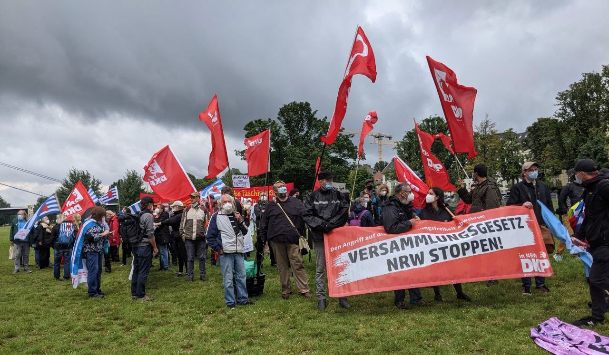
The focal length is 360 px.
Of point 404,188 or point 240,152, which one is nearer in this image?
point 404,188

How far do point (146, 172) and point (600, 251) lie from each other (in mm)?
11093

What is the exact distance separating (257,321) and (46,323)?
4.18 metres

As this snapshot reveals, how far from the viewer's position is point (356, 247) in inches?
262

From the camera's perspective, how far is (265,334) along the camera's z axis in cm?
579

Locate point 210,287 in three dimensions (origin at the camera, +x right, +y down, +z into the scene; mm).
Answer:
(-2429, 2841, 9406)

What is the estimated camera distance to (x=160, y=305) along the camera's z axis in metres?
7.86

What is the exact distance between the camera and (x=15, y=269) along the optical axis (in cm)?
1402

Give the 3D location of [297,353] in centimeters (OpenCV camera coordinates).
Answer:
(-9, 242, 499)

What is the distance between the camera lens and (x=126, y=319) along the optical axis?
23.0 ft

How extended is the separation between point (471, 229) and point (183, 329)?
5.36m

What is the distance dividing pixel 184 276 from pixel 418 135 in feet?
27.0

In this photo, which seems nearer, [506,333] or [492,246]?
[506,333]

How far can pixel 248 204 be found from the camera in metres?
18.1

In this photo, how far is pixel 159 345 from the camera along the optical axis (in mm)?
5578

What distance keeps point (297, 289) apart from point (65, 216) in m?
10.2

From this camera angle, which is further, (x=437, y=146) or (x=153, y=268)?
(x=437, y=146)

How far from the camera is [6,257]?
19.8 metres

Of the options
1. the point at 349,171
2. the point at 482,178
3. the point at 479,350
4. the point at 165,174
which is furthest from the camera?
the point at 349,171

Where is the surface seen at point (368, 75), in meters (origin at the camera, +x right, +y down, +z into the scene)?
(1.35, -2.15, 7.66)

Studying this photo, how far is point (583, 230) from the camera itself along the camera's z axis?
555 centimetres

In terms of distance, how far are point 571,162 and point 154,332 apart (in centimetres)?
5944

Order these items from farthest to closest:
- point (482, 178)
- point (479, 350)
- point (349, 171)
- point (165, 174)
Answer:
point (349, 171)
point (165, 174)
point (482, 178)
point (479, 350)
